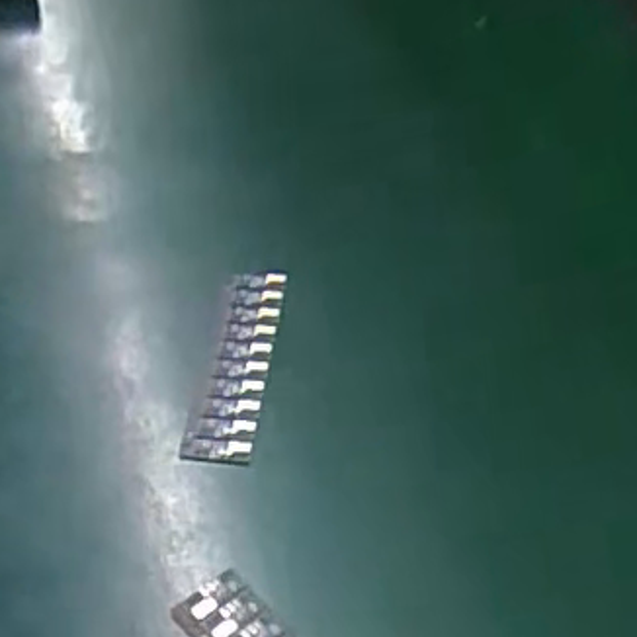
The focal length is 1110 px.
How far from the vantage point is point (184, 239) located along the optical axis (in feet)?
1.75

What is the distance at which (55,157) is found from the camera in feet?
1.68

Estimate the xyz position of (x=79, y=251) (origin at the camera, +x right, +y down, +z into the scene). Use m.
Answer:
(-0.116, -0.032, 0.526)

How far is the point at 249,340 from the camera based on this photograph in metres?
0.41

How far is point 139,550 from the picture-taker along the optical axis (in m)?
0.35

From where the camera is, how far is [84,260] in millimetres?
528

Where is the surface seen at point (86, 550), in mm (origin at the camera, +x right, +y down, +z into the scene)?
(-75, 75, 348)

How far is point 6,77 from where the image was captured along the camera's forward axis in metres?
0.54

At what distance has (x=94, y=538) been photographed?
35.2 centimetres

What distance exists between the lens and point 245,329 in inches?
16.49

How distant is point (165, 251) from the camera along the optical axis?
53.3 cm
